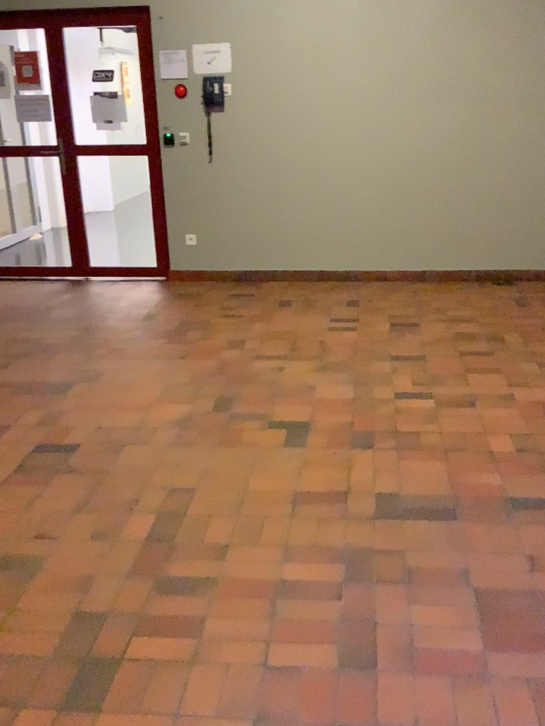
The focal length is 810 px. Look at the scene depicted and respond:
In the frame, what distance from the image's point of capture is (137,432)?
3.78 meters

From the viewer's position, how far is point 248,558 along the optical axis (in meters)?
2.75

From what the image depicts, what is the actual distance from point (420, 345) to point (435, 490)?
72.6 inches

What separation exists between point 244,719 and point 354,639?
43 cm

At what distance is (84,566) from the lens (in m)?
2.73

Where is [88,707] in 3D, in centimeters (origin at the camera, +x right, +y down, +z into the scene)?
(-47, 89, 210)

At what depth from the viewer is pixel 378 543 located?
2813mm

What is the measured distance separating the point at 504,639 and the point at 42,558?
153 cm

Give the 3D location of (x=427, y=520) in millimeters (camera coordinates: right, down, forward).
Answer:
(567, 577, 2946)

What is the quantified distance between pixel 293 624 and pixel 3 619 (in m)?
0.87

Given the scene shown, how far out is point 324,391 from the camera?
422cm

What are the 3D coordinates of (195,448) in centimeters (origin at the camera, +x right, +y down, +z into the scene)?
(-34, 38, 359)

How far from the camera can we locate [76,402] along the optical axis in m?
4.19

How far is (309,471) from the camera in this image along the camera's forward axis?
3.35 meters

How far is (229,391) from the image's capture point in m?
4.27

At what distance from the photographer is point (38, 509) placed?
10.2 feet
